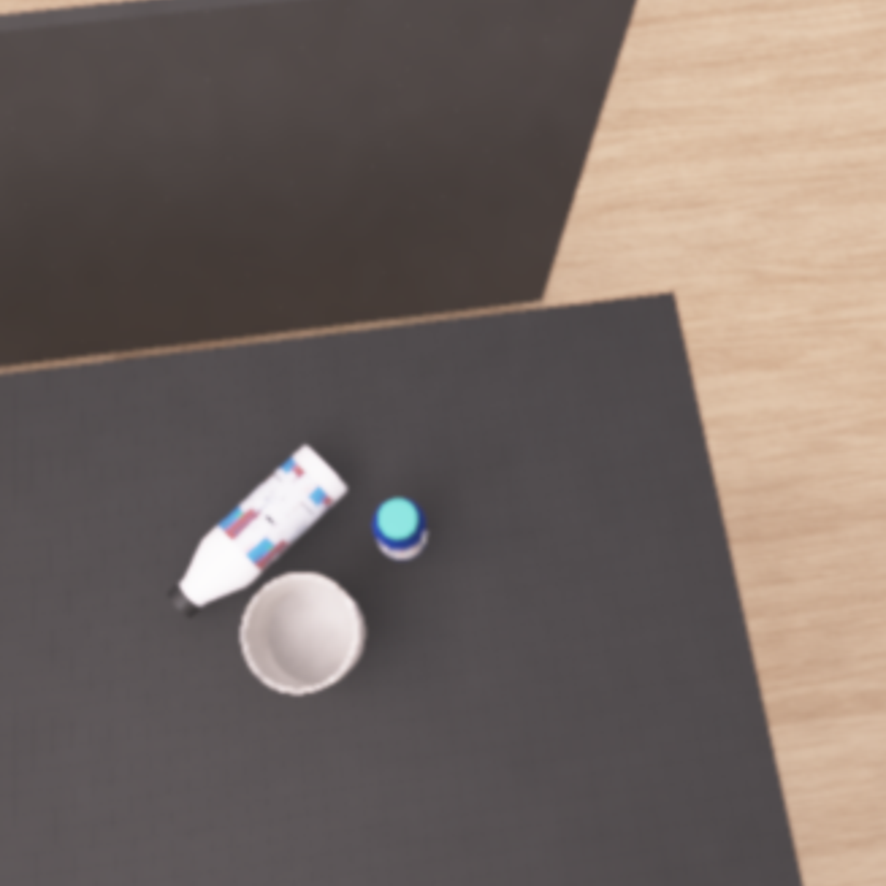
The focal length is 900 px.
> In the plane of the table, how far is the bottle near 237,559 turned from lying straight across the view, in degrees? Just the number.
45
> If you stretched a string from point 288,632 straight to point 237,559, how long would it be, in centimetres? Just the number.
8.7
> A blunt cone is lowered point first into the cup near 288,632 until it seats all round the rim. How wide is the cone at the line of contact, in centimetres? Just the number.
8.7
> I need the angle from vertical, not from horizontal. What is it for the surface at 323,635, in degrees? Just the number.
90
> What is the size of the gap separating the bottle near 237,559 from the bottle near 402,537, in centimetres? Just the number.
4.1
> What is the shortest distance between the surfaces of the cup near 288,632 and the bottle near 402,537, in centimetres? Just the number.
5.0
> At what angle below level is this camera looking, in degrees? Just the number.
77
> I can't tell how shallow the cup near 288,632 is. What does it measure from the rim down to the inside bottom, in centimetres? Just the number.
9.8
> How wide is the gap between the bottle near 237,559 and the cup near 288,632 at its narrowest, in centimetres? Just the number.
2.7
